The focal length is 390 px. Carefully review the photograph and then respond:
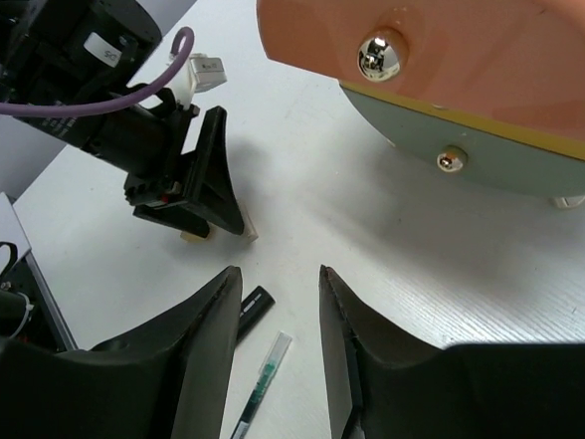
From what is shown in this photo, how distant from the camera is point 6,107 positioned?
253mm

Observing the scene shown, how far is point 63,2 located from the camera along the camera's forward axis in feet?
0.81

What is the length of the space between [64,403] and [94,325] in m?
0.50

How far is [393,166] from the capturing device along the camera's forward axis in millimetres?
394

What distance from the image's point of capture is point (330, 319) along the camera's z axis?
106mm

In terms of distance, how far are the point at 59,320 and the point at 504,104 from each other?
551mm

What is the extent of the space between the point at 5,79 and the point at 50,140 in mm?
538

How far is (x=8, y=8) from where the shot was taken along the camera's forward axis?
27.1 cm

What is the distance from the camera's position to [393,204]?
37.5 centimetres

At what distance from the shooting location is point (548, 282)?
29.1cm

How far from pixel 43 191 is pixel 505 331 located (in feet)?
2.33

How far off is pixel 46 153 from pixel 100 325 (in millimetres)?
426

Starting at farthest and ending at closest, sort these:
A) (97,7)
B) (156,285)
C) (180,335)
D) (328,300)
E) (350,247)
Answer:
(156,285) > (350,247) > (97,7) > (328,300) > (180,335)

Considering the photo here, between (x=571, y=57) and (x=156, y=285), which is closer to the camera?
(x=571, y=57)

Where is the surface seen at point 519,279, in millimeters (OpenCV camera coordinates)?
(179, 47, 300)

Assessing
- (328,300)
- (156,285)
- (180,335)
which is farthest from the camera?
(156,285)

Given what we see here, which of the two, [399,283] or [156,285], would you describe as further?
[156,285]

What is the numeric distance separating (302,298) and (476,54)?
266 millimetres

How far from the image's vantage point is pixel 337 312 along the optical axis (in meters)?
0.10

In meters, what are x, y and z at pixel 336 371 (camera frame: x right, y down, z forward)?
(0.011, 0.036, 0.092)

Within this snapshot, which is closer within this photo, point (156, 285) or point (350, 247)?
point (350, 247)

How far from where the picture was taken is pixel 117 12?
26.2 centimetres

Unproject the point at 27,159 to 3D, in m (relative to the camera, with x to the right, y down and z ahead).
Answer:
(-0.484, -0.109, 0.713)
